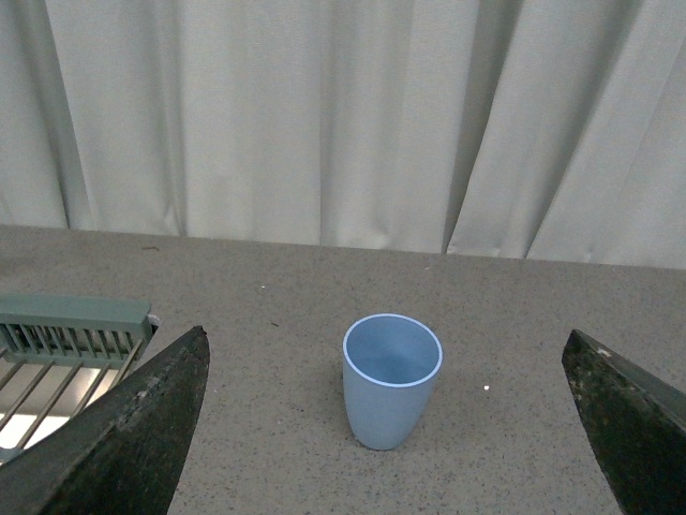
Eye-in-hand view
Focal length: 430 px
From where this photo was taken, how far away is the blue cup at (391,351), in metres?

The distance between the lens and the blue cup at (391,351) is 0.392 metres.

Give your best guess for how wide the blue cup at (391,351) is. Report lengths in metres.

The physical width of the blue cup at (391,351) comes out to 0.069 metres.

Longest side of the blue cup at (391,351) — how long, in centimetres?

The longest visible dimension of the blue cup at (391,351) is 11.5 centimetres.

